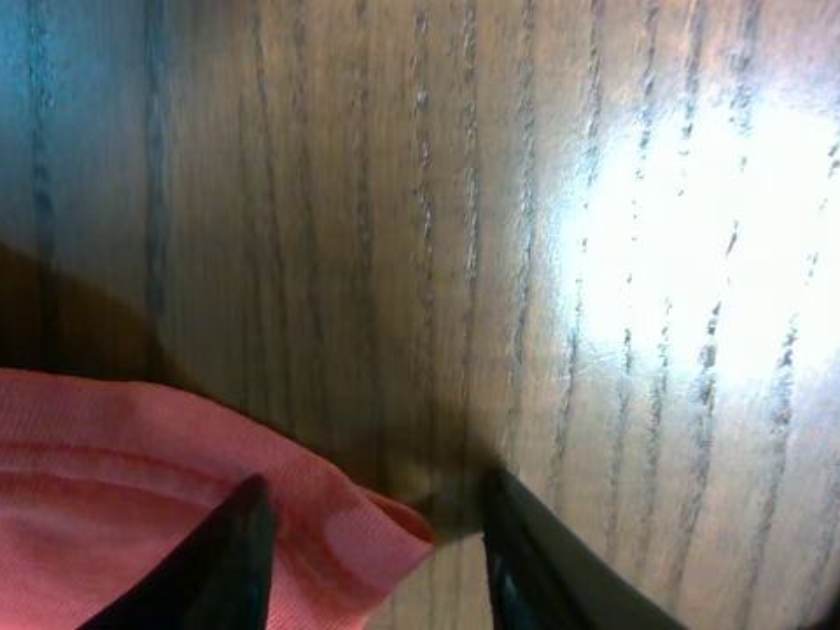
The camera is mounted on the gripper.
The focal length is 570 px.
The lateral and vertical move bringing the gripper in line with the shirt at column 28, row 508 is 6 cm left and 0 cm up.
